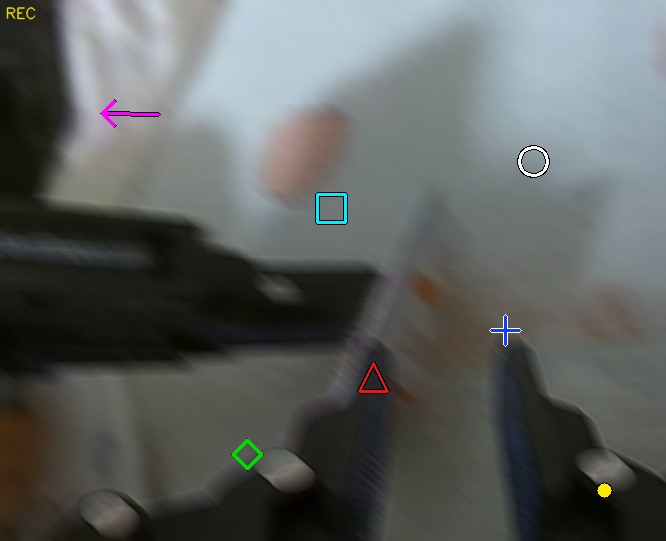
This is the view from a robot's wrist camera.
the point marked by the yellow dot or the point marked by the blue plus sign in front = the point marked by the yellow dot
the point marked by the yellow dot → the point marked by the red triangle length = 5.2 cm
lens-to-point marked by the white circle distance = 21.2 cm
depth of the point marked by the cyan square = 26.2 cm
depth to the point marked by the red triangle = 11.3 cm
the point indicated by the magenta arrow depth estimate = 36.3 cm
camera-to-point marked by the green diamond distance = 23.0 cm
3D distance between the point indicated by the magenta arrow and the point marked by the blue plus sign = 30.2 cm
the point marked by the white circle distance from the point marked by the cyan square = 9.4 cm
